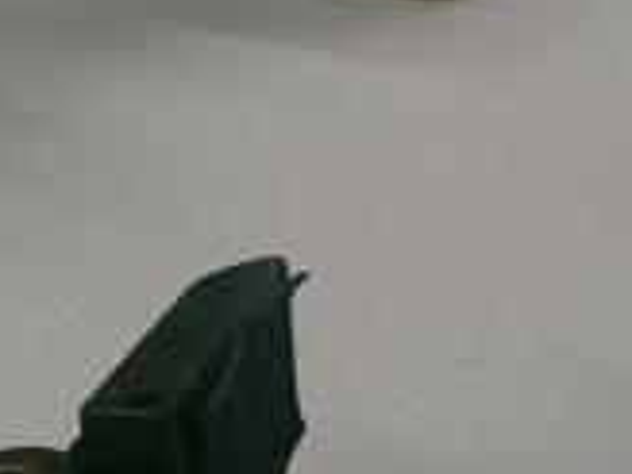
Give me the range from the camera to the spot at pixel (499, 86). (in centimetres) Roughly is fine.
26 cm
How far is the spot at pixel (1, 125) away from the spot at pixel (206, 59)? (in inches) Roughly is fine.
3 in
